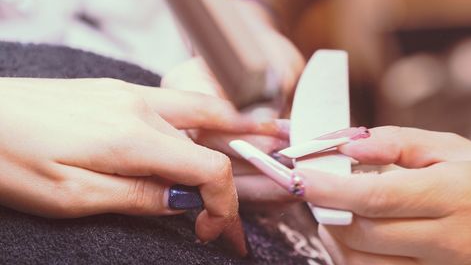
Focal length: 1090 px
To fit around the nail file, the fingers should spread 24 millimetres.
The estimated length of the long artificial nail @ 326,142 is 35 millimetres.
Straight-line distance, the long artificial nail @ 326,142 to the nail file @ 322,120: 18 millimetres.
